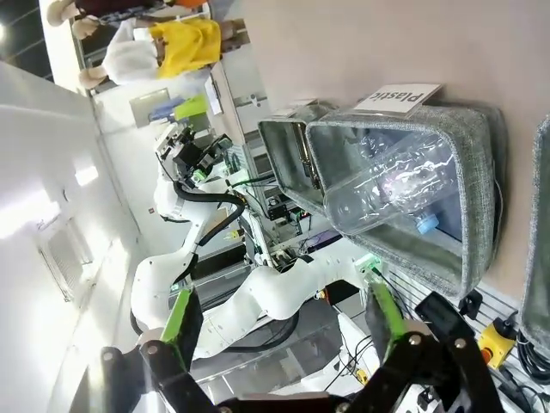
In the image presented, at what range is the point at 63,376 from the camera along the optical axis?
65.94 inches

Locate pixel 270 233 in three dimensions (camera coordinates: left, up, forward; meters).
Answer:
(0.037, -0.170, 2.443)

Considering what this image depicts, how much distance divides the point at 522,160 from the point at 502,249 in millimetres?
123

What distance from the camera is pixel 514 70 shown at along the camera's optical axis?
218 millimetres

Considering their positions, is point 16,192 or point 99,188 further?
point 99,188

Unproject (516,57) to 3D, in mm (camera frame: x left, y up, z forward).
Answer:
(-235, 150, 208)

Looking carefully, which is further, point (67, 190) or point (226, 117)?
point (67, 190)

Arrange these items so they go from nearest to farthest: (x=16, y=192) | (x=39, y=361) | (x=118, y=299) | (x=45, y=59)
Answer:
(x=39, y=361)
(x=16, y=192)
(x=118, y=299)
(x=45, y=59)

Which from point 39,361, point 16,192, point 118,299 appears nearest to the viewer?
point 39,361

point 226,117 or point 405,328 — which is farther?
point 226,117

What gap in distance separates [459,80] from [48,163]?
3.610 m

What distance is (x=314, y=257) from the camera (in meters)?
0.906

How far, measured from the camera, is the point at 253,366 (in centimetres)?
414.1

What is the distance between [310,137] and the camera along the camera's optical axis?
489 millimetres

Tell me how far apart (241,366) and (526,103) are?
15.233 ft

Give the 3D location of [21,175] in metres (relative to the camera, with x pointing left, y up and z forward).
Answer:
(2.208, 0.321, 2.040)

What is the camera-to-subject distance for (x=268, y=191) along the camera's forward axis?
2697mm

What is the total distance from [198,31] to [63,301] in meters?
2.419

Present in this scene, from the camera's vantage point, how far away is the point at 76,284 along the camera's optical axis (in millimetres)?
2502

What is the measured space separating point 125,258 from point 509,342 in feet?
15.710

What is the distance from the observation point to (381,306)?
11.9cm

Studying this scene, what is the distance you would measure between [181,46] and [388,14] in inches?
79.11

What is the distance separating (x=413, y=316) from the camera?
2.673 feet
